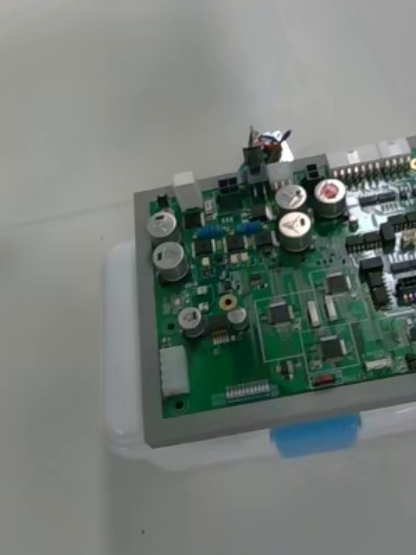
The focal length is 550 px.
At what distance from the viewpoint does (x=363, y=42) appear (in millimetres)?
612

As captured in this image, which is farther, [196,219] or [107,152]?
[107,152]

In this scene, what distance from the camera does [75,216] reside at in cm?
55.5

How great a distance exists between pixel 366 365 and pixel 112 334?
6.24 inches

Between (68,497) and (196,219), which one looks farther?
(68,497)

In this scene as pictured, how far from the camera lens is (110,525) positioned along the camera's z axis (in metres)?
0.393

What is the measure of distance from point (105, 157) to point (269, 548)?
1.357ft

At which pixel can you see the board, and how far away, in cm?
(324, 274), 29.7 cm

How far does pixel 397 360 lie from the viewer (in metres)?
0.265

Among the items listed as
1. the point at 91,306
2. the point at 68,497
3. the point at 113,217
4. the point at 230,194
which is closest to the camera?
the point at 230,194

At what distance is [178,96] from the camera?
2.042ft

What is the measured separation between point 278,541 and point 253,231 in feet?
0.692

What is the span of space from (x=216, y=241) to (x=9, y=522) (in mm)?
264

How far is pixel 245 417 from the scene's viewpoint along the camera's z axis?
267mm

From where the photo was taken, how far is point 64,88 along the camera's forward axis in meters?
0.670

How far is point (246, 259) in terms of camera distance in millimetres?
309

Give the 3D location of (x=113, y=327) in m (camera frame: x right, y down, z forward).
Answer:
(-0.058, 0.031, 0.345)

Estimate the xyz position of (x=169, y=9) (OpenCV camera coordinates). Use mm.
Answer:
(-51, -353, 719)
